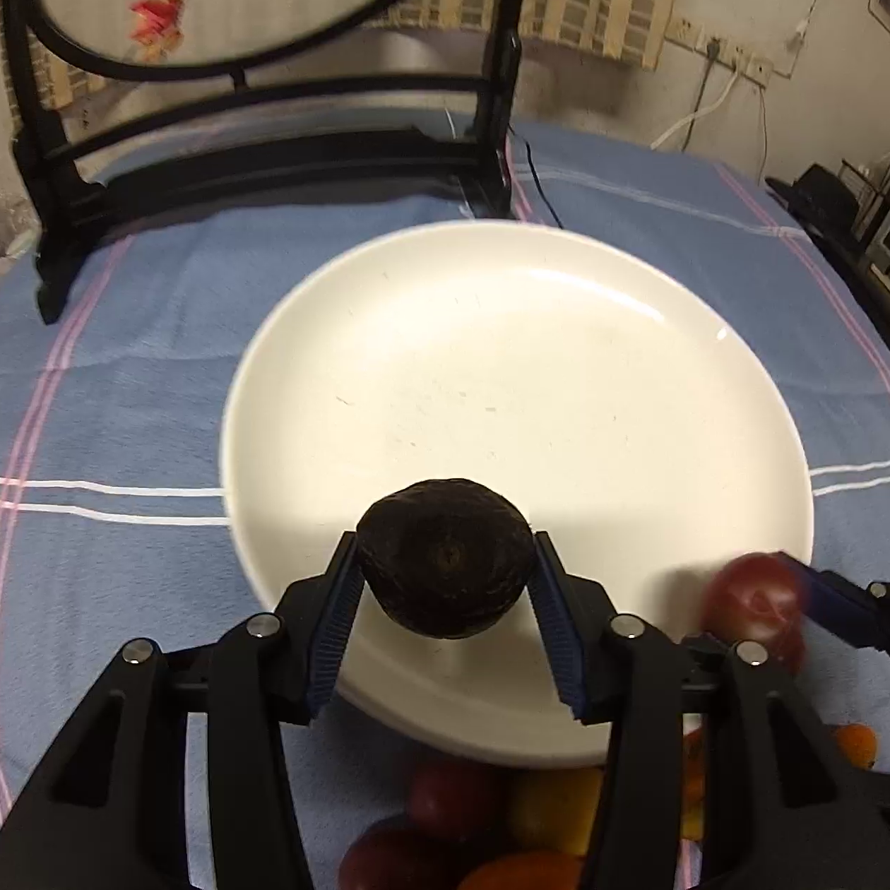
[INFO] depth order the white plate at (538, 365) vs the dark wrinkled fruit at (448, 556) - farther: The white plate.
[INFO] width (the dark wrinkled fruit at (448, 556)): 4.4cm.
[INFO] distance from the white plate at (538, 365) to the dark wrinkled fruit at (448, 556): 13.3cm.
